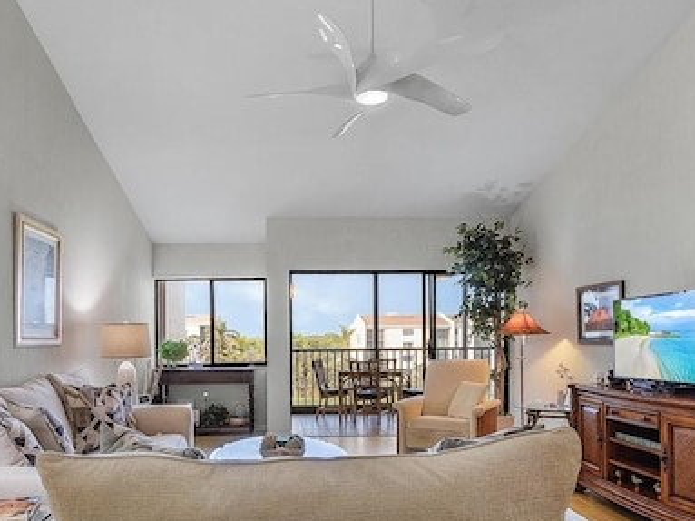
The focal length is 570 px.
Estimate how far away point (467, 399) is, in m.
4.965
